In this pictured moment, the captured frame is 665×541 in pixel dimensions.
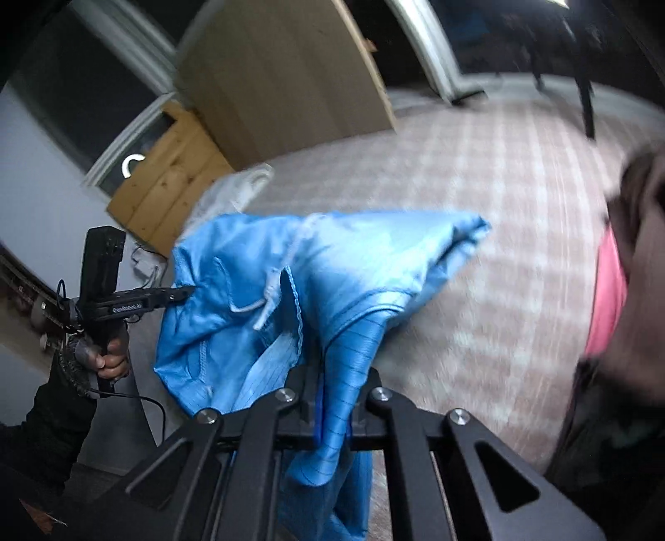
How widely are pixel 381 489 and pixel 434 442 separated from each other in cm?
15.8

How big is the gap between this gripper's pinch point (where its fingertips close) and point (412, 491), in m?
0.092

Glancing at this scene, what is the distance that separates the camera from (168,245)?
64.3cm

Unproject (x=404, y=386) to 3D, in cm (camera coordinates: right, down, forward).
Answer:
(6.2, 9.3, 20.0)

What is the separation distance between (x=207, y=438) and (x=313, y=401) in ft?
0.118

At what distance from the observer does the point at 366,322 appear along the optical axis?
9.0 cm

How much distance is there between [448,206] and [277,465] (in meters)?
0.289

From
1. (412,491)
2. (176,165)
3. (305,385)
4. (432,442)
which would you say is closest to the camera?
(412,491)

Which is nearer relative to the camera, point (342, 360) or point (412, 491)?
point (412, 491)

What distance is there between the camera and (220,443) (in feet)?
0.197

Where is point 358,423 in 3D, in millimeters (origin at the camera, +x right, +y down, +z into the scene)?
(8, 45, 70)

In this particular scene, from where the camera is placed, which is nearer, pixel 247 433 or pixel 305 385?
pixel 247 433

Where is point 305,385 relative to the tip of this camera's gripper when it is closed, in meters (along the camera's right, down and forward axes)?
(-0.010, 0.001, -0.044)

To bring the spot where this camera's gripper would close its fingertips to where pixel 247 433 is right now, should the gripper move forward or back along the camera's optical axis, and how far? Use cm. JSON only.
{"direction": "back", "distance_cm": 7.1}

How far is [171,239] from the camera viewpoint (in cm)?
64.5

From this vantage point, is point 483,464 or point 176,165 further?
point 176,165

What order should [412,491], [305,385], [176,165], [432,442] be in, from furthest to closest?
[176,165]
[305,385]
[432,442]
[412,491]

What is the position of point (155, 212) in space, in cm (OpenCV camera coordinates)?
(-51.0, -19.2, 59.3)

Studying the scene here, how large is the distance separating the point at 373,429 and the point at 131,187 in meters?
0.799

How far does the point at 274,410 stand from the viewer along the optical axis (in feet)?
0.226

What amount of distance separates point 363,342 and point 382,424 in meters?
0.030

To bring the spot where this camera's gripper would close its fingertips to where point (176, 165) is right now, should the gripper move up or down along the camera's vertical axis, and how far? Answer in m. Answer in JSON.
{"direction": "up", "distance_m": 0.367}

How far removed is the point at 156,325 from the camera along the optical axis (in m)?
0.460

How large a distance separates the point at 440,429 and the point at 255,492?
5.6 cm

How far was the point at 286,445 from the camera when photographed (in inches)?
2.58

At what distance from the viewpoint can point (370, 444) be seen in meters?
0.066

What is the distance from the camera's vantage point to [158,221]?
60.7 cm
